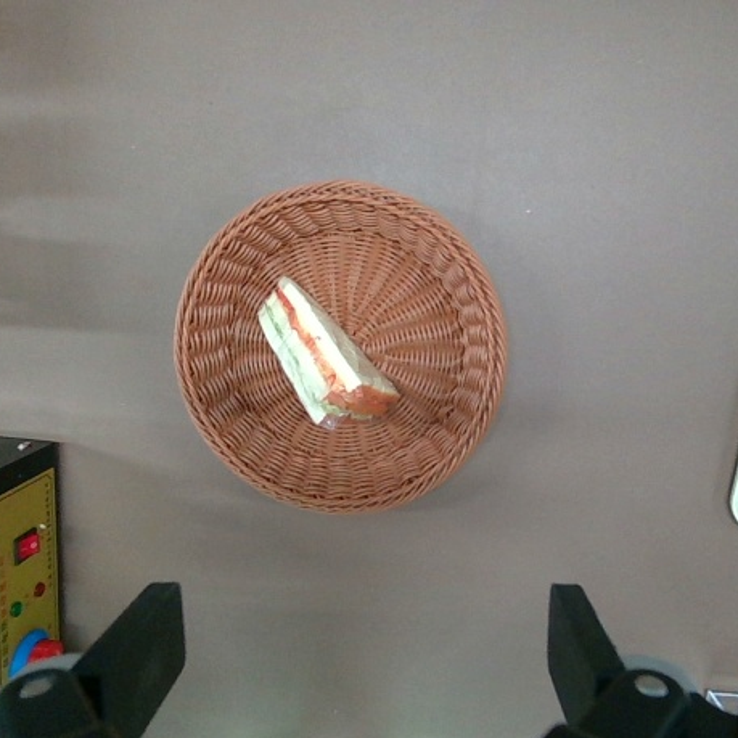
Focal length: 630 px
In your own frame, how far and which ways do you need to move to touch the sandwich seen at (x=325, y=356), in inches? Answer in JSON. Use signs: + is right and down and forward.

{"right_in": -2.3, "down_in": -1.0, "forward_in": 13.5}

